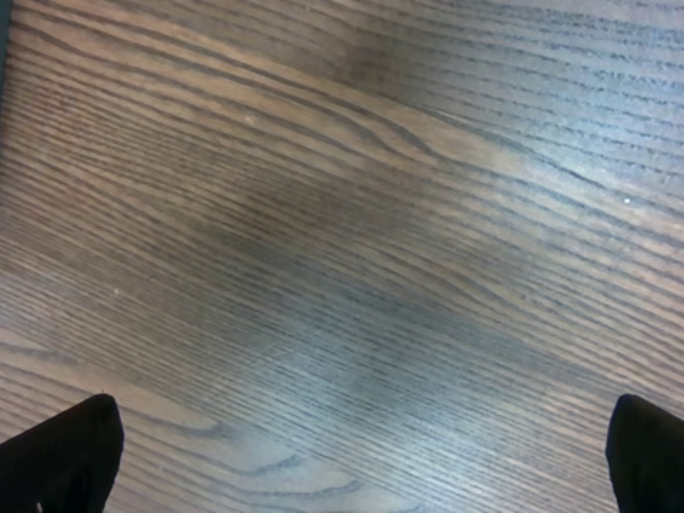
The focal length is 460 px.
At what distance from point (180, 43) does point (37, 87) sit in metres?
0.068

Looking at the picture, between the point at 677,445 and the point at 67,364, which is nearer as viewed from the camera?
the point at 677,445

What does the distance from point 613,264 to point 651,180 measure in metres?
0.033

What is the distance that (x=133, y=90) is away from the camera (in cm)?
19.1

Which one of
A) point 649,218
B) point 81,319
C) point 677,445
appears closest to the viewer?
point 677,445

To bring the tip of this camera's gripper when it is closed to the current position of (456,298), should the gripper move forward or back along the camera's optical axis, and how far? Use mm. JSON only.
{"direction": "forward", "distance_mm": 89}

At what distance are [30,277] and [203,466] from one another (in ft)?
0.402

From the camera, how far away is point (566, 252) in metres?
0.172

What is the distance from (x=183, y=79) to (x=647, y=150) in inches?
6.97

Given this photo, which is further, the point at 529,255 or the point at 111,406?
the point at 529,255

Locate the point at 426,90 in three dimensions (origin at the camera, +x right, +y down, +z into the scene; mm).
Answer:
(31, -61, 170)

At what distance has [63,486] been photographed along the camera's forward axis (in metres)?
0.073

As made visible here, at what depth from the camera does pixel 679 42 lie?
0.493ft

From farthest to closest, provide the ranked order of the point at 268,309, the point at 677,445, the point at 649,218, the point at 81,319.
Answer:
the point at 81,319 → the point at 268,309 → the point at 649,218 → the point at 677,445

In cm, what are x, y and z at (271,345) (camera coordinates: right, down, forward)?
(-3.1, 3.9, 20.5)

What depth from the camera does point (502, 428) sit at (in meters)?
0.193

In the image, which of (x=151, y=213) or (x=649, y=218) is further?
(x=151, y=213)

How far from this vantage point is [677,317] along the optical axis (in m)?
0.169

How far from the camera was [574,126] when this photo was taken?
0.162m

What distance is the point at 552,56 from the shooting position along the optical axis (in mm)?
159

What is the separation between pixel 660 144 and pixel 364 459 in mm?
174

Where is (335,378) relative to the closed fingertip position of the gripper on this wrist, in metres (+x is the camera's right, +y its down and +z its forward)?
(-0.005, 0.019, 0.107)

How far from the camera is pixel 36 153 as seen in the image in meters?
0.206

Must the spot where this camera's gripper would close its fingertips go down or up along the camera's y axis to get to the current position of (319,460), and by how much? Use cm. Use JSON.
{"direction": "down", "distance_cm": 6.1}

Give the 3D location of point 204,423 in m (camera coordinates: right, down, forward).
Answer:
(-0.065, 0.080, 0.222)

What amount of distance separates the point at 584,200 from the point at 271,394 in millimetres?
154

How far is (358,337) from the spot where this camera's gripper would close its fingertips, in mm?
101
